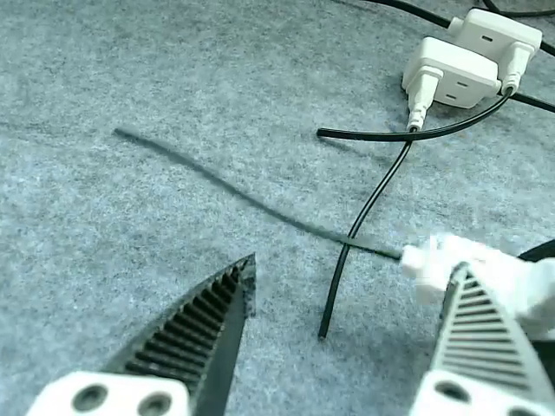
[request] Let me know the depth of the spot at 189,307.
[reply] 9.5 centimetres
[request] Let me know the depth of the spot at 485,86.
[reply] 23.1 centimetres
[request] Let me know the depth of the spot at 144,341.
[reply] 8.4 centimetres
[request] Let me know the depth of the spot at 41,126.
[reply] 20.3 centimetres
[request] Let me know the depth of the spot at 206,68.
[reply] 23.8 centimetres
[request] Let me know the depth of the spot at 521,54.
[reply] 24.3 centimetres
